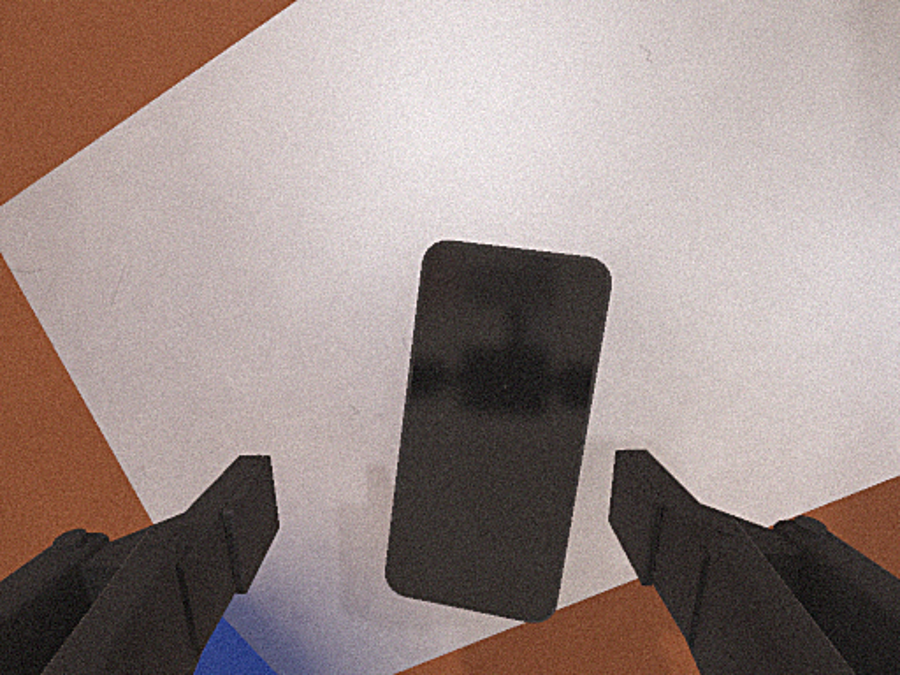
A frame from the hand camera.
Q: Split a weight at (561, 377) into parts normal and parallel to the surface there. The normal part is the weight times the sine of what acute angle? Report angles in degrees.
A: 90 deg.
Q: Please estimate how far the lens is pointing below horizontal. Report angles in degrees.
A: 81 deg.
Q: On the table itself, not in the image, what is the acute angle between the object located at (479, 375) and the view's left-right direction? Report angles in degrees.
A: 83 deg.
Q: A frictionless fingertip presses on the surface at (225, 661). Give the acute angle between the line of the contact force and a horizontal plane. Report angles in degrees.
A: 0 deg.
